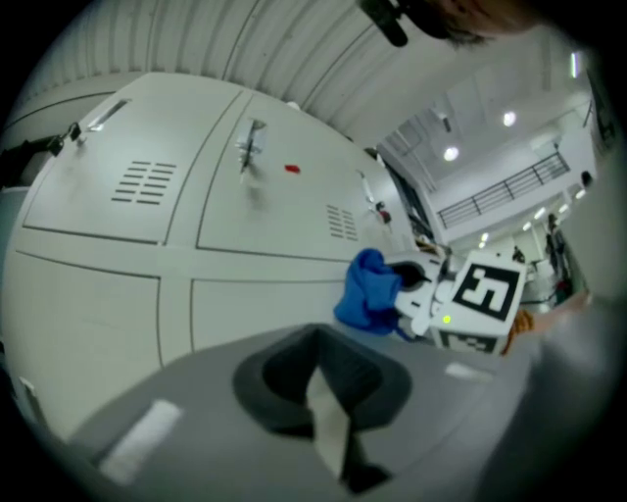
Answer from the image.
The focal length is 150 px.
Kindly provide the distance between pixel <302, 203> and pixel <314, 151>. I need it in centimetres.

I get 16.9 centimetres.

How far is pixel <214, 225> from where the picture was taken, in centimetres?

The depth is 14.0 centimetres.

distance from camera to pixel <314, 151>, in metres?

That's 0.296 metres.

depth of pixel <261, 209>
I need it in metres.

Estimated at 0.178 metres.

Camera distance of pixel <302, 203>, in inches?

Looks like 8.7 inches.

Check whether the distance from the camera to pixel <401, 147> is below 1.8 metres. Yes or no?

No.

